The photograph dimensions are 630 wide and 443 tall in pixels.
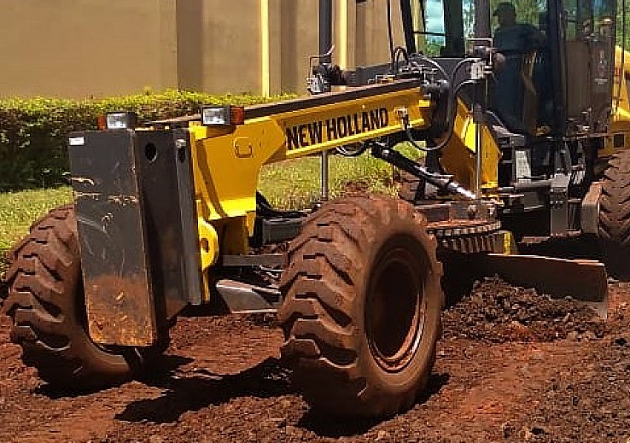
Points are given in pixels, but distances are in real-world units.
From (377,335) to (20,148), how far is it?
9.18 metres

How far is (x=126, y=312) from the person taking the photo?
529 centimetres

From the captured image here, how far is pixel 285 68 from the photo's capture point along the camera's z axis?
2221cm

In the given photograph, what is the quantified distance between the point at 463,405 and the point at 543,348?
1374 mm

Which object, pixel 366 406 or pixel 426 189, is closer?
pixel 366 406

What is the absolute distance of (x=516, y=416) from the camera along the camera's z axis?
5.36 metres

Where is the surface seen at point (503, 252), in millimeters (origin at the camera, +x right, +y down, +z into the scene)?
(1420, 233, 7344)

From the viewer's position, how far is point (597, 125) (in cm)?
931

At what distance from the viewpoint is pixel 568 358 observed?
21.3ft

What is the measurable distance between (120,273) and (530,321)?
3.20 meters

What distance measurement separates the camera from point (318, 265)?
504 centimetres

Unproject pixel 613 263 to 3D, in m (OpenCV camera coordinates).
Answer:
(2.68, 0.38, 8.72)

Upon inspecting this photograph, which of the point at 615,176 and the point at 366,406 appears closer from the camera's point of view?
the point at 366,406

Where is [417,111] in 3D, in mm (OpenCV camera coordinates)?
(751, -808, 7218)

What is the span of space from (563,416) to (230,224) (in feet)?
7.13

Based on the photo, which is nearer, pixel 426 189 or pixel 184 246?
pixel 184 246

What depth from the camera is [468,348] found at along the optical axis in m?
6.87

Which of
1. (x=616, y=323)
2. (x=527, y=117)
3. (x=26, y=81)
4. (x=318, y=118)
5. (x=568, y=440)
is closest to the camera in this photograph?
(x=568, y=440)

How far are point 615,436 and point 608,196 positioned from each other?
13.0 ft

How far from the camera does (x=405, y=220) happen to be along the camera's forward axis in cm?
557

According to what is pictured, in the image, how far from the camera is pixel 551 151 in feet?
29.0

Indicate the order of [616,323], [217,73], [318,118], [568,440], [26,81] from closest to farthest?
[568,440], [318,118], [616,323], [26,81], [217,73]

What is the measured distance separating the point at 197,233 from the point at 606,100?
5.49 meters
